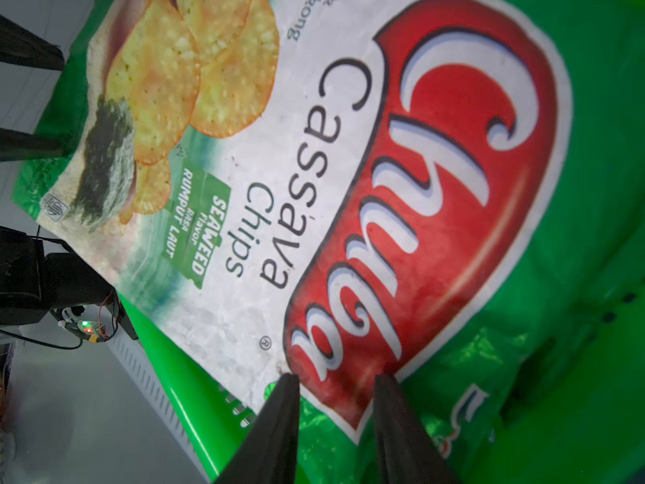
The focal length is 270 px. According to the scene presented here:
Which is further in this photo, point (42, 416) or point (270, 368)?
point (42, 416)

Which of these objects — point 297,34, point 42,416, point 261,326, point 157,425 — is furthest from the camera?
point 42,416

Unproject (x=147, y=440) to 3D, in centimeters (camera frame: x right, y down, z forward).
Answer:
(-20.4, 21.6, 32.9)

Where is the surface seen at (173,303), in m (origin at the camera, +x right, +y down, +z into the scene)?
(-0.077, 0.030, 0.144)

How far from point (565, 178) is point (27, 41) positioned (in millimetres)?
216

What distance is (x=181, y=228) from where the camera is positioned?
13.6cm

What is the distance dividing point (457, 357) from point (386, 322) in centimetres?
2.5

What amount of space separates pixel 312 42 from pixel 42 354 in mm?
695

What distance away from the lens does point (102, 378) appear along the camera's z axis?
39.4 cm

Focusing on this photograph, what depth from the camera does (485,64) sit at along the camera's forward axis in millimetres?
71

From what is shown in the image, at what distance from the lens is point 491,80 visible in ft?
0.234

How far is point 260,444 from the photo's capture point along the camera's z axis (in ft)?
0.211

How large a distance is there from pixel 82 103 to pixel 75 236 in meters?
0.072

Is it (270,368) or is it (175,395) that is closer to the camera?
(270,368)

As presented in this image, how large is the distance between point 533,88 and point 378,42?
0.154ft

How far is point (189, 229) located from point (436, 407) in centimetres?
12.6

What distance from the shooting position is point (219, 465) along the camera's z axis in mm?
125

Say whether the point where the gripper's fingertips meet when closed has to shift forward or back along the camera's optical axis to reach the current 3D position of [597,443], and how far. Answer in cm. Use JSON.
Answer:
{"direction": "back", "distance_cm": 2.3}

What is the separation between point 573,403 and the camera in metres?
0.081

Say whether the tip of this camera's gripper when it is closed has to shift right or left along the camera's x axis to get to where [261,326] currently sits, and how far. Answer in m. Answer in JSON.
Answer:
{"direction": "left", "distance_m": 0.030}

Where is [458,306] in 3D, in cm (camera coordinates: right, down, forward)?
(4.5, 2.0, 8.9)

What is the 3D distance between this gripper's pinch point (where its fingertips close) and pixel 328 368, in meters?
0.013

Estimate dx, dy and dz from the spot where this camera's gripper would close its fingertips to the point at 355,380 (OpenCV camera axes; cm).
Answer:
(0.9, 0.1, 0.8)

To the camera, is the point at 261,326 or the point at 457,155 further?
the point at 261,326

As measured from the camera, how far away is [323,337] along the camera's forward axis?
0.359 ft

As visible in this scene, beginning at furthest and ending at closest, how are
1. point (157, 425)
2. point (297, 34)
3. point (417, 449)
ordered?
point (157, 425), point (297, 34), point (417, 449)

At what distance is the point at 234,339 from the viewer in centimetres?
12.9
